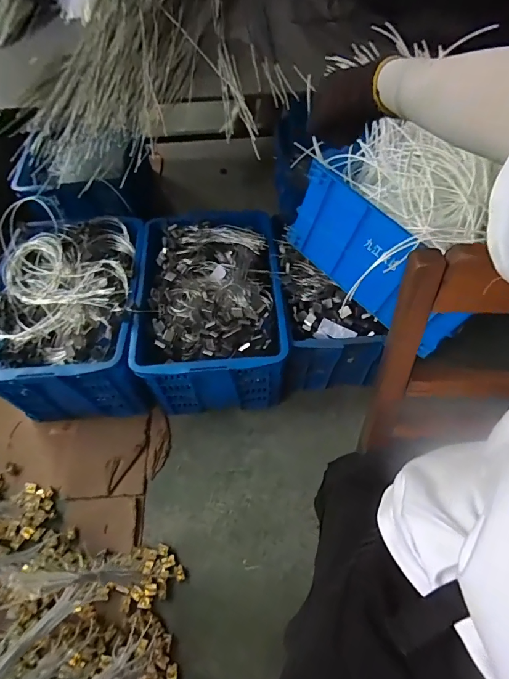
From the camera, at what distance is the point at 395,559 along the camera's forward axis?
1.219 feet

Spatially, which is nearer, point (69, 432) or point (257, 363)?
point (257, 363)

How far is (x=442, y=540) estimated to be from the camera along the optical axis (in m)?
0.321

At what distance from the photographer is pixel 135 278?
1188 millimetres

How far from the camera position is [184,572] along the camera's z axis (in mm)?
1079

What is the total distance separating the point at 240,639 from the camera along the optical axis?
997 mm

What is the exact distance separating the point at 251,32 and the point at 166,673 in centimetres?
179.9

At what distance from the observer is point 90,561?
43.57 inches

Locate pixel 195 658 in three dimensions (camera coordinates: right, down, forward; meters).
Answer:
(-0.155, 0.840, 0.990)

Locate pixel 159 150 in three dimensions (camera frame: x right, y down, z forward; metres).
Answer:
(-0.529, -1.052, 2.085)

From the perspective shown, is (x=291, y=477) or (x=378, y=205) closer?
(x=378, y=205)

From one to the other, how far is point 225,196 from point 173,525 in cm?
171.0

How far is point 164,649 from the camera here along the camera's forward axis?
99.0cm

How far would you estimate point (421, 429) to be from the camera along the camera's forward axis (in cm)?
51.4

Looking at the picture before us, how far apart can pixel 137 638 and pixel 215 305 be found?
922mm

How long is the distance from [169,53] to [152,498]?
132.7cm

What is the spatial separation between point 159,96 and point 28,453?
119.3 centimetres

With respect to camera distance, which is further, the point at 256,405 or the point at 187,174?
the point at 187,174

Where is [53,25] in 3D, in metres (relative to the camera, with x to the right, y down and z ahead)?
(-0.650, -1.017, 1.217)

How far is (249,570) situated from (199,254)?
978 mm

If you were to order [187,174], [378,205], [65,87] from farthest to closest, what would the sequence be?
[187,174] > [65,87] > [378,205]

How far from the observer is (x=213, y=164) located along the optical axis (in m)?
2.061

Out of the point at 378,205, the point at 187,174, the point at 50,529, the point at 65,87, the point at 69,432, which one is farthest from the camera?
the point at 187,174
